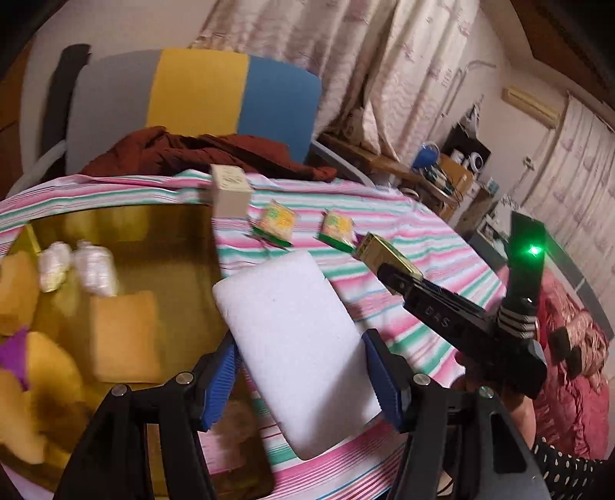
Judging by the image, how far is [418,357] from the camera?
0.255m

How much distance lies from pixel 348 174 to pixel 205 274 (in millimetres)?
772

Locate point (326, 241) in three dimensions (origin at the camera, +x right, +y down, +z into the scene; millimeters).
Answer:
(39, -44, 377)

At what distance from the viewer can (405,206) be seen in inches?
27.29

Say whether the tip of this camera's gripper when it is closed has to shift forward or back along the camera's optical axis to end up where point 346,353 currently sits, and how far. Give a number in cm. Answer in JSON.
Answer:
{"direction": "back", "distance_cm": 2.5}

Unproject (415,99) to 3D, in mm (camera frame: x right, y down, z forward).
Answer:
(779, -1168, 1179)

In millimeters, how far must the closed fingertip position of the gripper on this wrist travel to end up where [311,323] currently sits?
24

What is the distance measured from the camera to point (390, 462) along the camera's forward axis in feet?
0.498

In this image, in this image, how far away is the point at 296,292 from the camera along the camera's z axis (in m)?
0.115

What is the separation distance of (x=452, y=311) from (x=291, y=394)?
4.53 inches

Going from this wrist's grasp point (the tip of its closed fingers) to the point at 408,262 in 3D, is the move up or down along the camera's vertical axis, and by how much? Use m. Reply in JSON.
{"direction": "up", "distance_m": 0.042}

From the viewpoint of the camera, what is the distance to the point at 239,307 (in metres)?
0.106

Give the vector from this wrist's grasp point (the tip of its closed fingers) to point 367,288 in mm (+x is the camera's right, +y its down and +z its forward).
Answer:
(91, -8, 192)

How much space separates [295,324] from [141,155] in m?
0.564

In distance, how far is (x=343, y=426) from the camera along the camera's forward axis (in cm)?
9.2

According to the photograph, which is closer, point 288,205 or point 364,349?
point 364,349

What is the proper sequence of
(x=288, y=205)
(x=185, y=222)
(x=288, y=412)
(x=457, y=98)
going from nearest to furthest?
(x=288, y=412) < (x=185, y=222) < (x=288, y=205) < (x=457, y=98)

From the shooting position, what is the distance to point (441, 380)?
240mm

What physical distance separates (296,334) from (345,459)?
0.457ft

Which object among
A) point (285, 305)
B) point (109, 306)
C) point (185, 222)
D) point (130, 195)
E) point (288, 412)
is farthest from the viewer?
point (130, 195)

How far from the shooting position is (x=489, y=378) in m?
0.109

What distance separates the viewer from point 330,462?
0.142 metres

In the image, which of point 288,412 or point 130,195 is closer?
point 288,412

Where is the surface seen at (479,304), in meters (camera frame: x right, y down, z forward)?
(0.392, 0.078, 0.412)

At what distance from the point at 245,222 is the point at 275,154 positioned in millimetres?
348

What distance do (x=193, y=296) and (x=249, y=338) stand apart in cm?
15.0

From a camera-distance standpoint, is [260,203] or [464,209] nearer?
[260,203]
